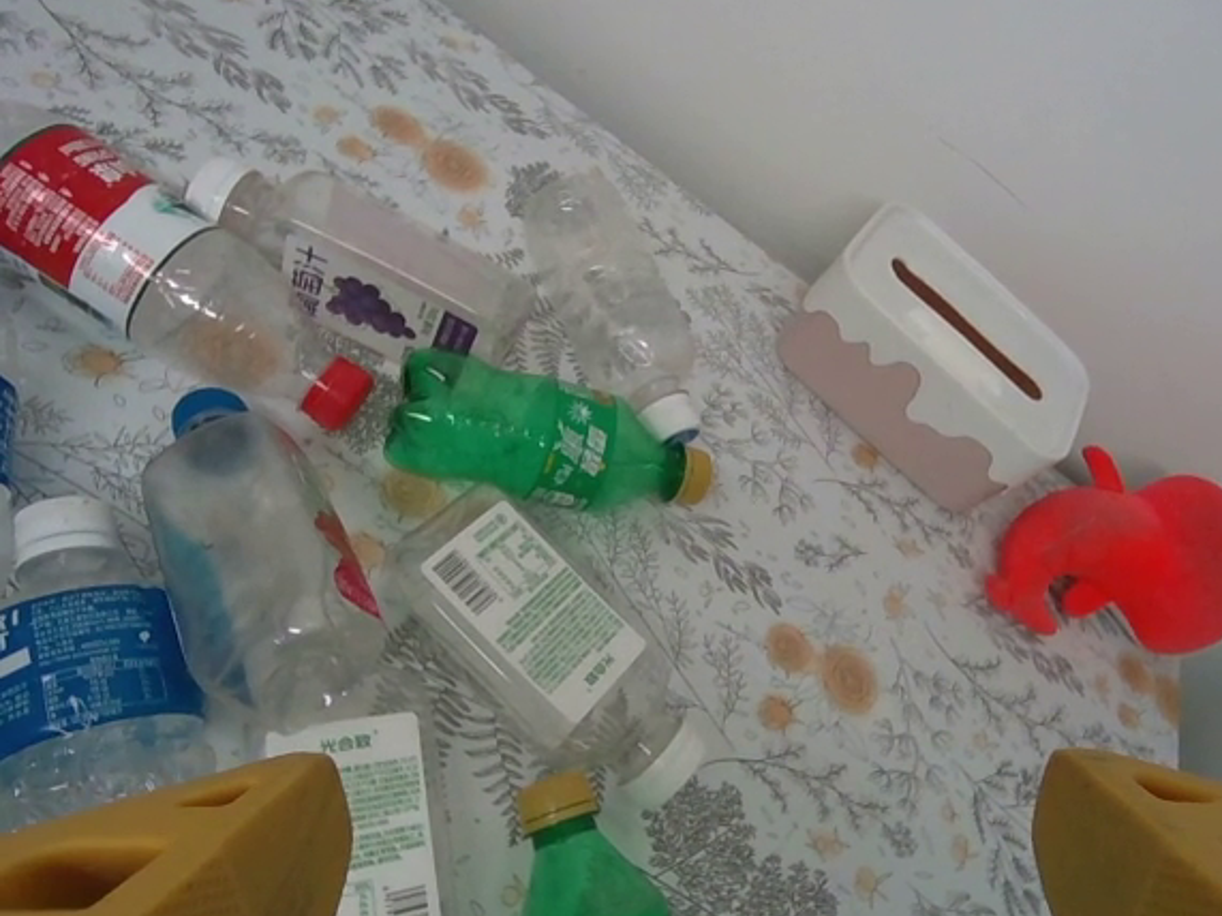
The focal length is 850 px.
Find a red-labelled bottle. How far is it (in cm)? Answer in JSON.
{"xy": [65, 202], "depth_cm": 32.5}
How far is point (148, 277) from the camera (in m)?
0.333
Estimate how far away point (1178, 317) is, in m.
0.598
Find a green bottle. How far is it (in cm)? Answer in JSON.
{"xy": [538, 435], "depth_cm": 38.5}
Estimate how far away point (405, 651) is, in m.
0.367
